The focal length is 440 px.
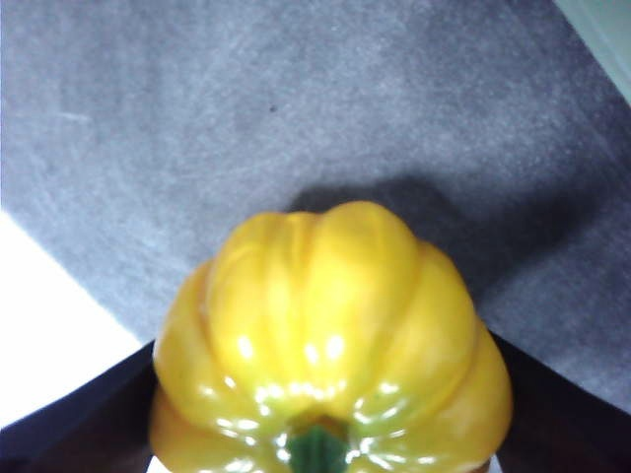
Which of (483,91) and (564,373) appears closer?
(483,91)

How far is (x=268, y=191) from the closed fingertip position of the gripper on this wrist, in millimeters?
45

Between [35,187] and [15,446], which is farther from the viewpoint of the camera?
[35,187]

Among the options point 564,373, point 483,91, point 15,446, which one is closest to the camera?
point 15,446

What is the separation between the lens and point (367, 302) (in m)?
0.081

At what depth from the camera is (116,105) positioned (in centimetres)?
12.5

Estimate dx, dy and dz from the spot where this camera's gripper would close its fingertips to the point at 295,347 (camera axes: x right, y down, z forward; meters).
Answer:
(-0.006, -0.009, -0.043)

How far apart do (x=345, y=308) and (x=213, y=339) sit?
0.086ft

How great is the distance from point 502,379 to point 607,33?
72 millimetres

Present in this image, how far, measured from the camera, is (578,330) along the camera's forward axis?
0.411 feet

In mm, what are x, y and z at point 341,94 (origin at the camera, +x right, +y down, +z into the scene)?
(5, -36, 115)

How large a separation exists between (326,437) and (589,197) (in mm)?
88

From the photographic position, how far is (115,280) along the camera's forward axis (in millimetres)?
144

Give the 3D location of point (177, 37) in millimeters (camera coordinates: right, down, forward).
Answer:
(-38, -52, 117)

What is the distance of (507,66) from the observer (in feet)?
0.350

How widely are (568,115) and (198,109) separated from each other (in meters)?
0.095

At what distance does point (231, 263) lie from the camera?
3.50 inches

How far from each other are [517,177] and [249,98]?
7.3cm

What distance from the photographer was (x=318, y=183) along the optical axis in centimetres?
12.3

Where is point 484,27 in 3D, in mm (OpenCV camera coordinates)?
(38, -49, 105)

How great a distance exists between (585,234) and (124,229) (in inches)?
5.17

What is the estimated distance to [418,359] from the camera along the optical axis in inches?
3.17

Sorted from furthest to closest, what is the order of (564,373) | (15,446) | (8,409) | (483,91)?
(8,409) → (564,373) → (483,91) → (15,446)

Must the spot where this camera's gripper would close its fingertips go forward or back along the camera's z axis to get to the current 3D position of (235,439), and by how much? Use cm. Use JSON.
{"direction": "back", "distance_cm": 3.8}

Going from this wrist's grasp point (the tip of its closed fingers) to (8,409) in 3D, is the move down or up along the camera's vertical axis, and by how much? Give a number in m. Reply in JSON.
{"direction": "down", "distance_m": 0.038}

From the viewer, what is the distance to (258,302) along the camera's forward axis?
0.271 ft

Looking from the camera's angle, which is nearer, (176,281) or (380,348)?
(380,348)
